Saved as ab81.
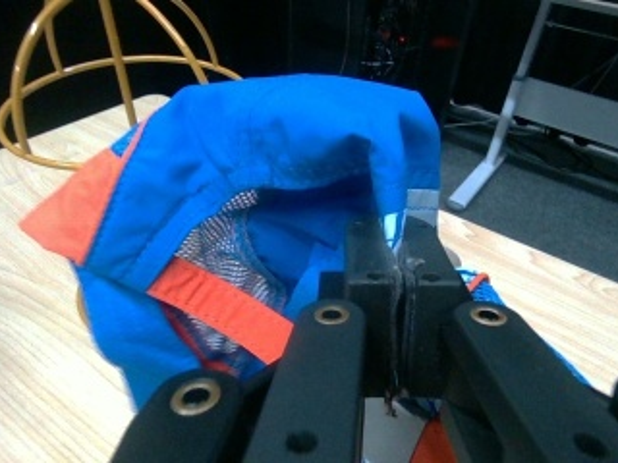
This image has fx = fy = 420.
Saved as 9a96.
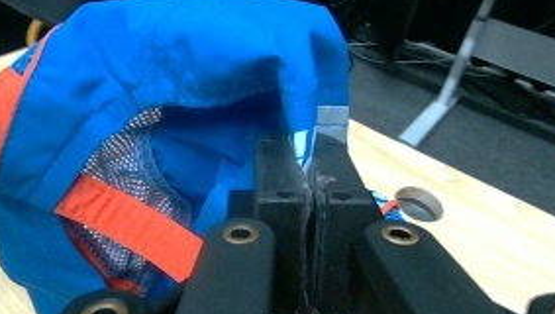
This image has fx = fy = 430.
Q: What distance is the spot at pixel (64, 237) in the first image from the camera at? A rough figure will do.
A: 11 cm
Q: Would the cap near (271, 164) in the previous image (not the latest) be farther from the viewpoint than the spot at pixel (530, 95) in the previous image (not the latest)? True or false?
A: false
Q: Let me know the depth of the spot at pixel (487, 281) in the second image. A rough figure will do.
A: 39 cm
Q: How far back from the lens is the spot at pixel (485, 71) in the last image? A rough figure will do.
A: 204 cm
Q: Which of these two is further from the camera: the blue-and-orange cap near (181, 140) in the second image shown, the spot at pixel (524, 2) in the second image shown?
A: the spot at pixel (524, 2) in the second image shown
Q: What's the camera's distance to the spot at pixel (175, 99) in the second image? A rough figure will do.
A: 10 cm
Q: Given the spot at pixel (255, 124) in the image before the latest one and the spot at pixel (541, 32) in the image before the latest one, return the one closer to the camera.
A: the spot at pixel (255, 124) in the image before the latest one
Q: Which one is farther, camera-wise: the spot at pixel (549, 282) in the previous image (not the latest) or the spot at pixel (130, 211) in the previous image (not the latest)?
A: the spot at pixel (549, 282) in the previous image (not the latest)
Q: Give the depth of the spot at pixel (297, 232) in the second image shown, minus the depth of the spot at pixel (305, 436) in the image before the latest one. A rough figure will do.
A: 3 cm
